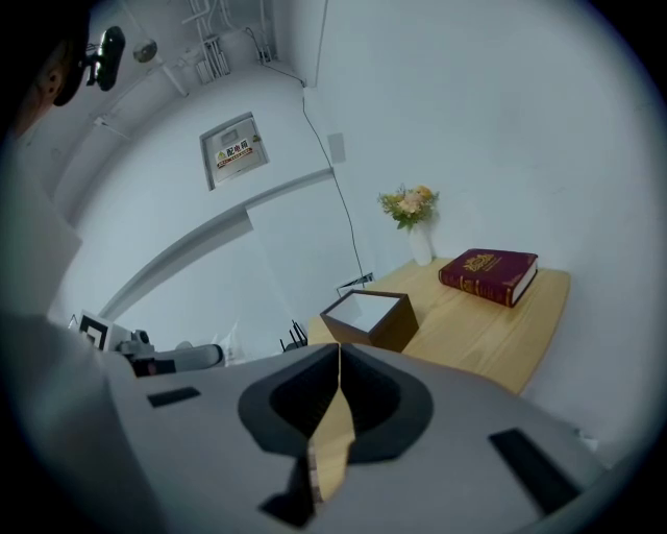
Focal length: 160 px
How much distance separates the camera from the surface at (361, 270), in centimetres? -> Around 112.9 cm
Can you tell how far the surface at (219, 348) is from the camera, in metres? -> Around 0.141 m
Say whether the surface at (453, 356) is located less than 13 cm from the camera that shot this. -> No
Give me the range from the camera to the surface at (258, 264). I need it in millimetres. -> Around 1068 mm
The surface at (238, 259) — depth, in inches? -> Around 41.0 in
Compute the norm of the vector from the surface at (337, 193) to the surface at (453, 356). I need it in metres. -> Around 1.088 m
